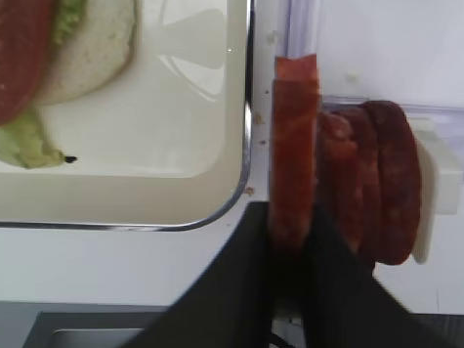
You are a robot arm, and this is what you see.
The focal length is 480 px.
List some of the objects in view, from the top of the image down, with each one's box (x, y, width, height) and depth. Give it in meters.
red sausage slice: [269, 56, 50, 197]; 0.086 m
white plastic container: [323, 97, 141, 167]; 0.163 m
red sausage slice: [361, 102, 61, 163]; 0.152 m
red sausage slice: [336, 108, 46, 160]; 0.154 m
red sausage slice: [317, 112, 47, 142]; 0.142 m

